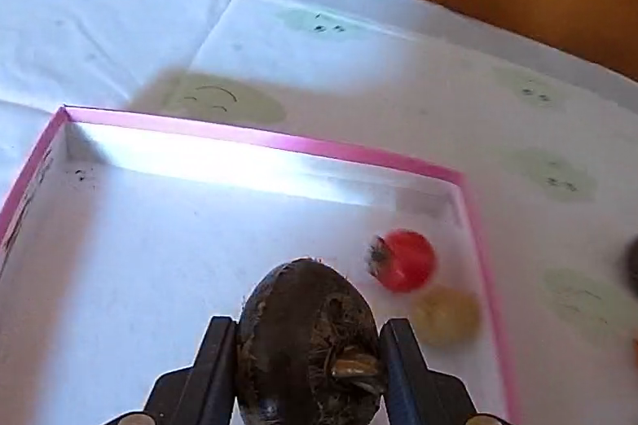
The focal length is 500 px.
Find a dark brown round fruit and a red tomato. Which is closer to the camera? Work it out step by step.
Dark brown round fruit: pixel (308, 361), depth: about 10.7 cm
Red tomato: pixel (406, 260), depth: about 19.3 cm
Compare the depths: 10.7 < 19.3
Closer: dark brown round fruit
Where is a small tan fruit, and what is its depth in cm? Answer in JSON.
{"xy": [446, 316], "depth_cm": 18.3}
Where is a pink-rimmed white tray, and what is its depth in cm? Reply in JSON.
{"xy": [247, 141], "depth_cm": 21.4}
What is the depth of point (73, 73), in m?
0.259
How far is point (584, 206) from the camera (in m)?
0.281
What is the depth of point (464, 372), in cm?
18.3
